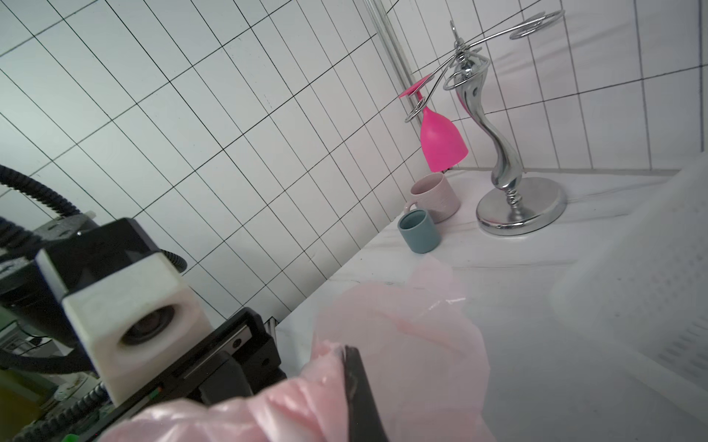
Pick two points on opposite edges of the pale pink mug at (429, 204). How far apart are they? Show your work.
Real size ≈ 12.1 cm
Edge pixels: (416, 181), (440, 221)
Size in pixels = √((440 - 416)² + (221 - 181)²) = 47 px
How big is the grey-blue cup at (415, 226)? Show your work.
Real size ≈ 9.6 cm
Edge pixels: (409, 212), (428, 251)
Size in pixels = √((428 - 409)² + (251 - 212)²) = 43 px
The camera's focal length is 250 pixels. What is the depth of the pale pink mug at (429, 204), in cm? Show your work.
Depth = focal length · real size / size in pixels = 250 · 12.1 / 47 = 64.4 cm
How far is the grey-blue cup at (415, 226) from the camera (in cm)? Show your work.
Depth = focal length · real size / size in pixels = 250 · 9.6 / 43 = 55.8 cm
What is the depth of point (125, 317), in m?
0.084
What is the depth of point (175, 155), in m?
0.569
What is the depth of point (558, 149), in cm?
51.8
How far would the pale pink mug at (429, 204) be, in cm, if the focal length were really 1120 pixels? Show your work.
Depth = focal length · real size / size in pixels = 1120 · 12.1 / 47 = 288.3 cm
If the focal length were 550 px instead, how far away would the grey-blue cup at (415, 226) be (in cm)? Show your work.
Depth = focal length · real size / size in pixels = 550 · 9.6 / 43 = 122.8 cm
